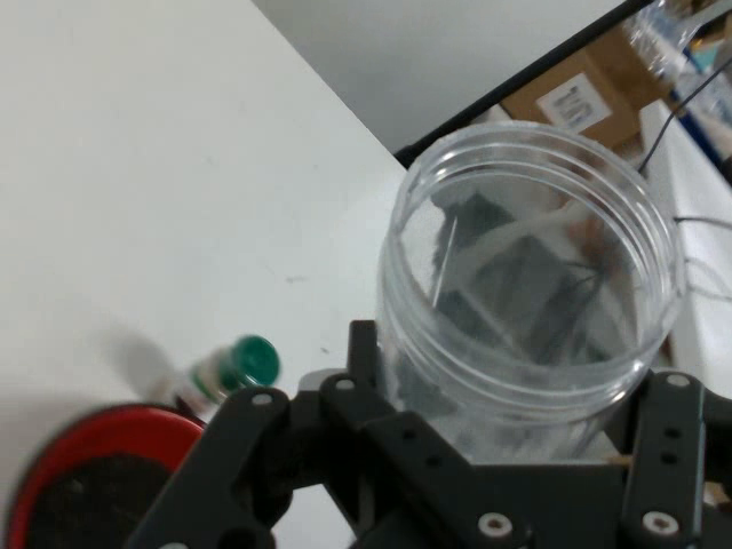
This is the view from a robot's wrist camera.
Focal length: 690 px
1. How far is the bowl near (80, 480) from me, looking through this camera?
about 41.7 centimeters
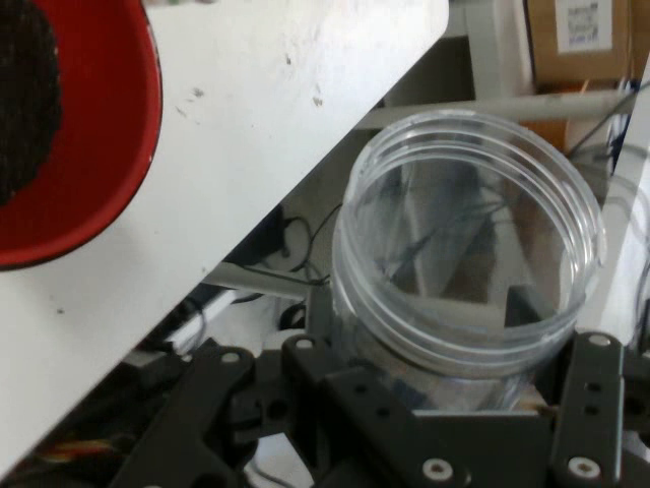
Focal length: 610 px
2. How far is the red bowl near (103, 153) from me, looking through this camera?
about 28.9 centimeters
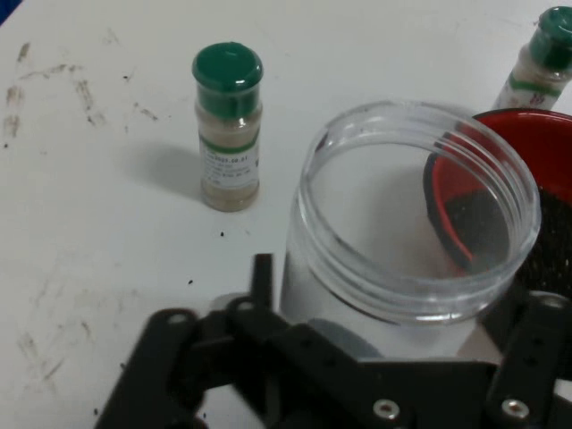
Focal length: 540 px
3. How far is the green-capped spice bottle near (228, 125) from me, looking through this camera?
about 29.1 centimeters
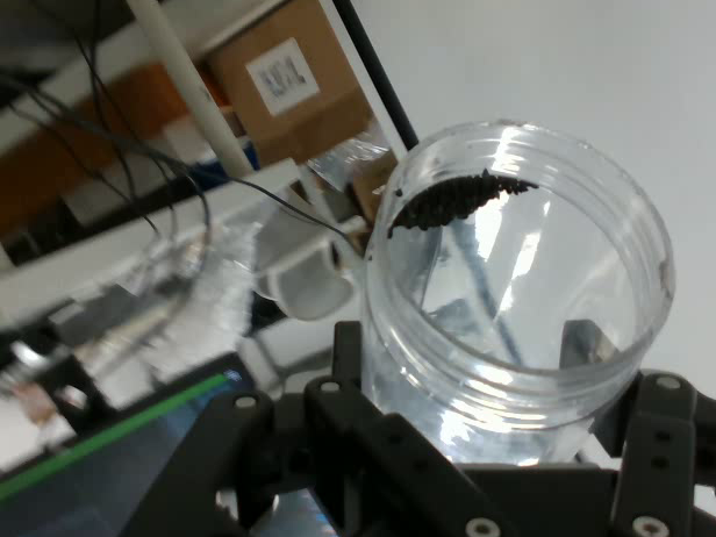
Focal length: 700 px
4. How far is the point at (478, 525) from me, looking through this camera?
about 9.5 centimeters
